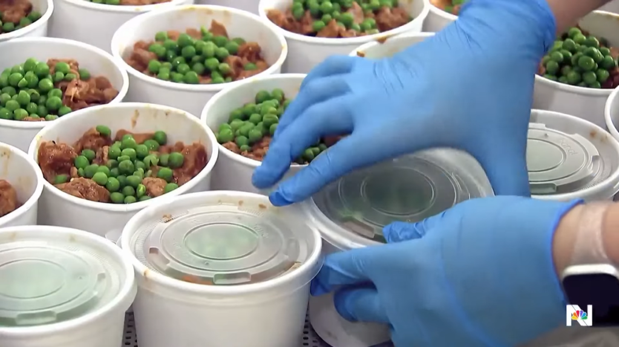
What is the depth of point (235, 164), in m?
1.296
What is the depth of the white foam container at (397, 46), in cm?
135.8
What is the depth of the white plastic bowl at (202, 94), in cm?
137.8
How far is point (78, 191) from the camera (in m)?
1.219
